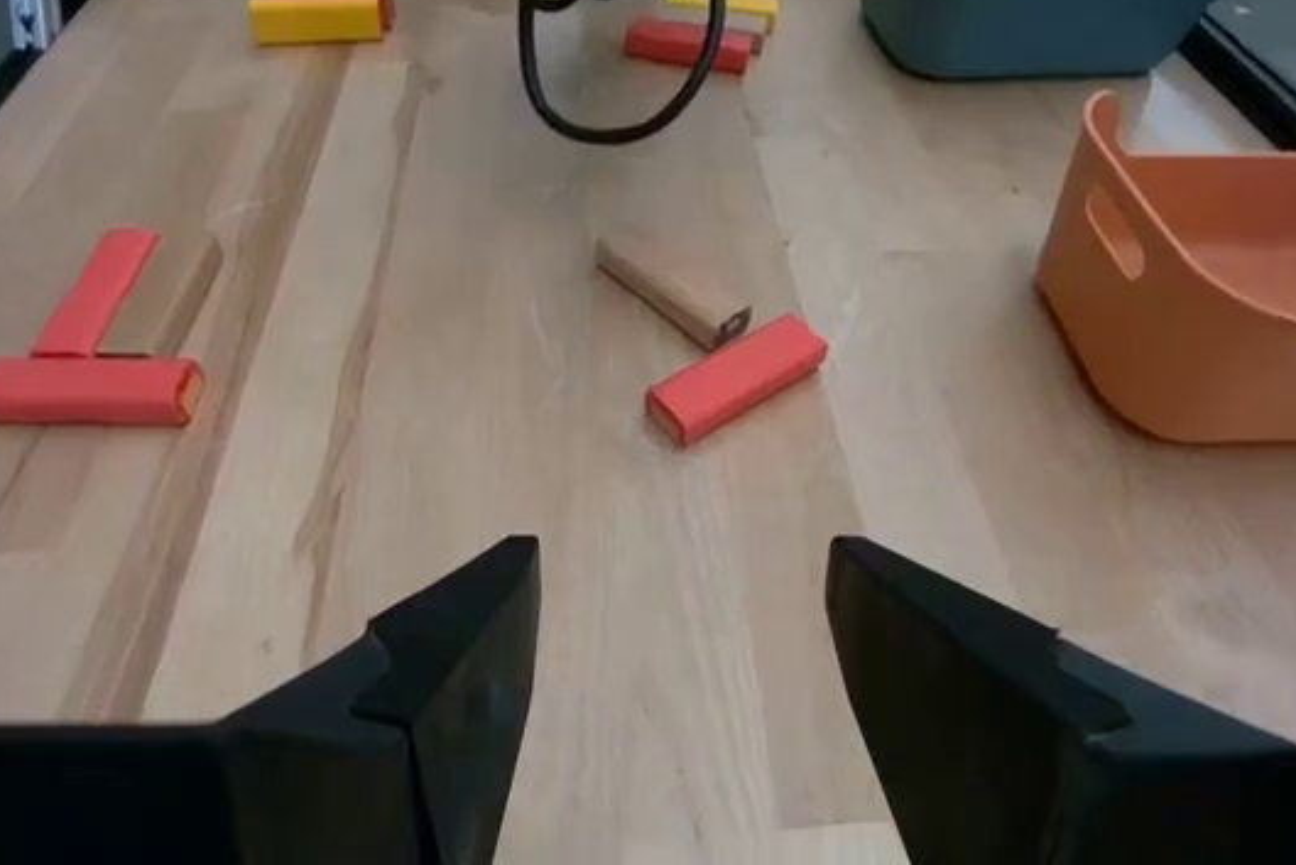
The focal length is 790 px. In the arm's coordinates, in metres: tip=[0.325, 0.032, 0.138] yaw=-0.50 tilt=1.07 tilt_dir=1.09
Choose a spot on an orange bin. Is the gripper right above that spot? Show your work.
Orange bin: pixel (1267, 324)
Spot straight below the gripper: (666, 834)
Offset right in the image ≈ 0.189 m
Offset up in the image ≈ 0.127 m
Image right, in the arm's axes = (cos(yaw), sin(yaw)) = (cos(-0.50), sin(-0.50)) = (0.878, -0.479)
Image up, in the arm's axes = (-sin(yaw), cos(yaw)) = (0.479, 0.878)
Move = offset right × image right + offset up × image up = 0.189 × (0.878, -0.479) + 0.127 × (0.479, 0.878) = (0.227, 0.021) m
New position = tip + move = (0.325, 0.032) + (0.227, 0.021) = (0.552, 0.053) m
Distance to move = √(0.227² + 0.021²) = 0.228 m
Lined up (within 0.02 m)? 0.228 ≥ 0.02, so no
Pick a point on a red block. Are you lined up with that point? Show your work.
Red block: pixel (657, 40)
Spot straight below the gripper: (666, 834)
Offset right in the image ≈ 0.009 m
Offset up in the image ≈ 0.432 m
Image right, in the arm's axes = (cos(yaw), sin(yaw)) = (cos(-0.50), sin(-0.50)) = (0.878, -0.479)
Image up, in the arm's axes = (-sin(yaw), cos(yaw)) = (0.479, 0.878)
Move = offset right × image right + offset up × image up = 0.009 × (0.878, -0.479) + 0.432 × (0.479, 0.878) = (0.215, 0.375) m
New position = tip + move = (0.325, 0.032) + (0.215, 0.375) = (0.540, 0.407) m
Distance to move = √(0.215² + 0.375²) = 0.432 m
Lined up (within 0.02 m)? 0.432 ≥ 0.02, so no
